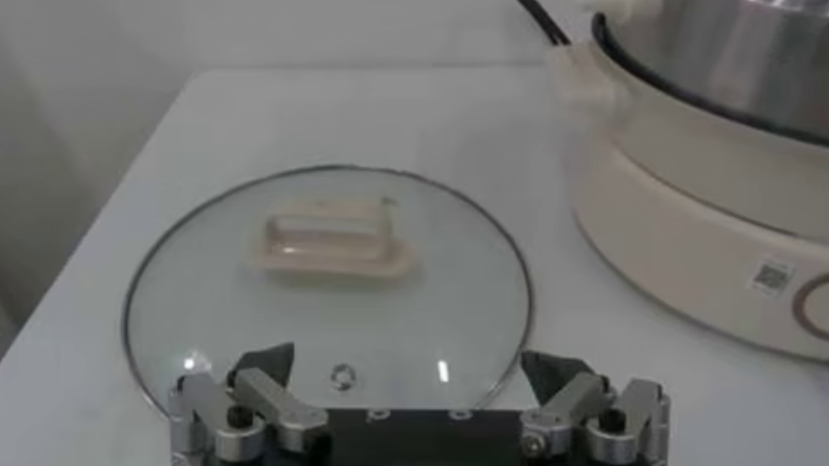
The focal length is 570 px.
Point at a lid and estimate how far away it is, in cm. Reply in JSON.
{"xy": [329, 308], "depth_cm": 38.2}
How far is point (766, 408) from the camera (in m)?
0.324
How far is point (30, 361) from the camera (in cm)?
36.5
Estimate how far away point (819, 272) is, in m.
0.298
